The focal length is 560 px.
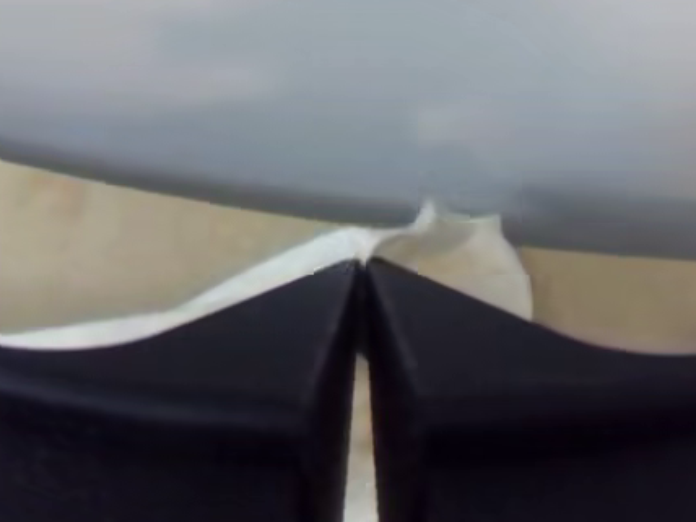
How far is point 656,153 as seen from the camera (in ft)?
0.822

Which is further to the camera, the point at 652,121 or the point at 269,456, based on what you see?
the point at 652,121

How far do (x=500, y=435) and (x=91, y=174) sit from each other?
0.312 meters

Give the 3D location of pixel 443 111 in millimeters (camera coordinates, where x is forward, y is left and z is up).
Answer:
(233, -41, 64)

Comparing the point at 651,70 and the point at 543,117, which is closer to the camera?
the point at 651,70

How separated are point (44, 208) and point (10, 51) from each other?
0.077 metres

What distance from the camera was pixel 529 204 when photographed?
29.8cm

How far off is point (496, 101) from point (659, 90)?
2.95 inches

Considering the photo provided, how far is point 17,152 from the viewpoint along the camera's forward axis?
11.50 inches

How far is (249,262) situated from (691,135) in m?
0.219

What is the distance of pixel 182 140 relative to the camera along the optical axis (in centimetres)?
26.6

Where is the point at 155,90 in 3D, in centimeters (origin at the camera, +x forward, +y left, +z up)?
(23.3, 8.8, 7.4)

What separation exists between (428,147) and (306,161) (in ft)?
0.201

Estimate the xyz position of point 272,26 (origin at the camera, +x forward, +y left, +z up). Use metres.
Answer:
(0.196, 0.029, 0.087)

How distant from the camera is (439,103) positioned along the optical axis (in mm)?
228

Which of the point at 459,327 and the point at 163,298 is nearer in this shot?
the point at 459,327

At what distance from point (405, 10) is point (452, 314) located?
0.150 metres

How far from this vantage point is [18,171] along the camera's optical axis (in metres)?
0.231

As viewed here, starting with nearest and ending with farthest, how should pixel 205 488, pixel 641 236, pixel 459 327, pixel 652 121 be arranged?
pixel 205 488 < pixel 459 327 < pixel 652 121 < pixel 641 236

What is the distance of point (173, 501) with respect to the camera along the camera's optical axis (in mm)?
38

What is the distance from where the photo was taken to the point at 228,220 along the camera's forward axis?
232 millimetres

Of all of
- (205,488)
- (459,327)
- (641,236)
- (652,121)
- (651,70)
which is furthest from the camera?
(641,236)

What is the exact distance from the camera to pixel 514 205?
0.299 metres
